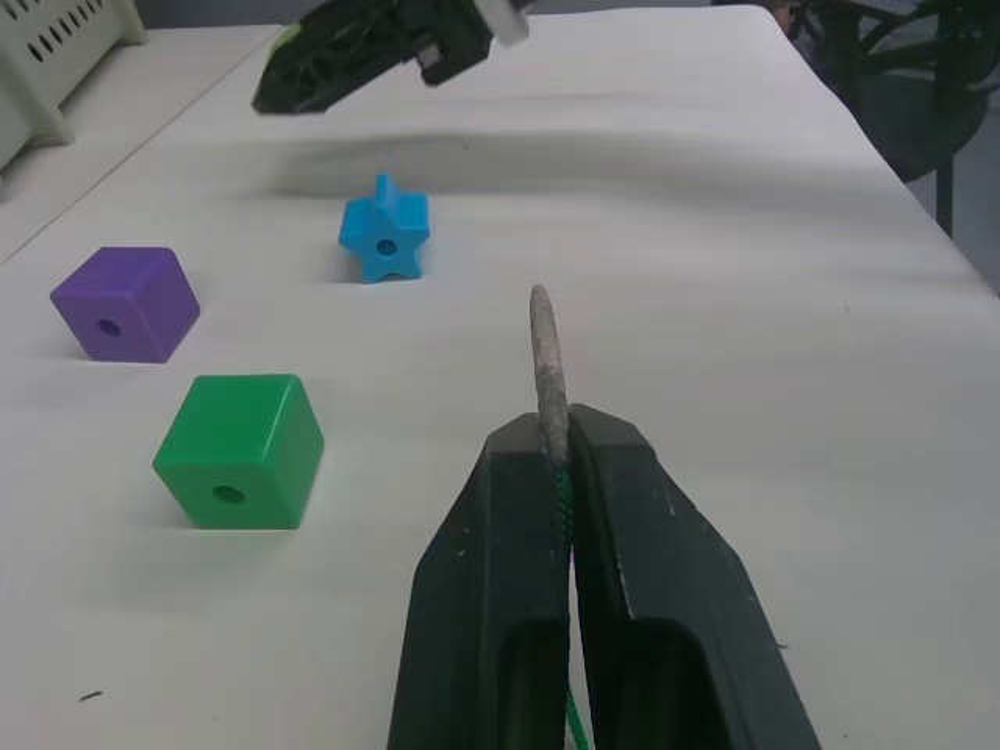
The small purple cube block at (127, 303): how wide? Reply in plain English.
The width across the small purple cube block at (127, 303) works out to 0.040 meters.
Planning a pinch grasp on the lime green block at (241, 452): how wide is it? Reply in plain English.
The width across the lime green block at (241, 452) works out to 0.041 meters.
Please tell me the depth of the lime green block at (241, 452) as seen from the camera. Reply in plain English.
The lime green block at (241, 452) is at a depth of 0.145 meters.
